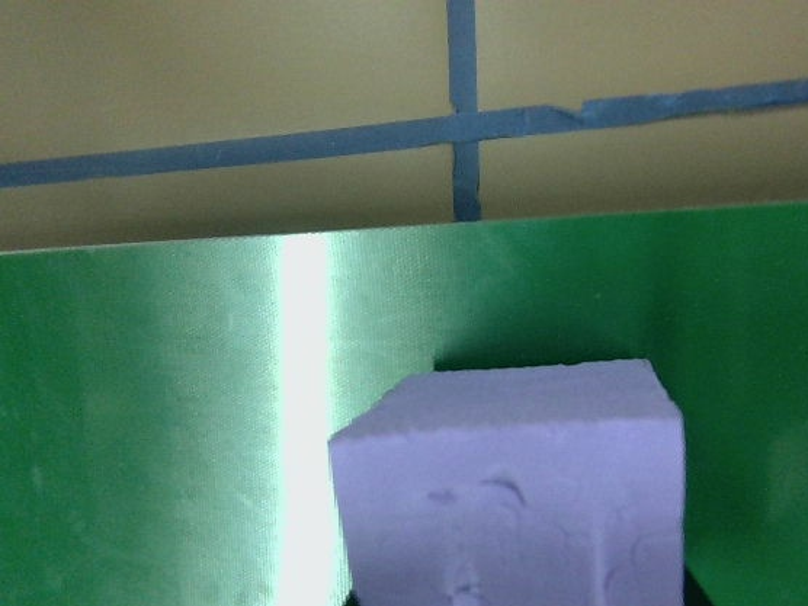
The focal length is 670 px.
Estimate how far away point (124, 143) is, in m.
0.275
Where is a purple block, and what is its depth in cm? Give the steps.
Pixel: (512, 500)
Endpoints: (344, 531), (681, 528)
Size in pixels = √((681 − 344)² + (531 − 528)²) = 337 px
True size ≈ 6.2 cm
Distance = focal length × true size / size in pixels = 670 × 6.2 / 337 = 12.3 cm
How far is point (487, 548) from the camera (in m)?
0.125
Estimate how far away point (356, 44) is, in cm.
25.0
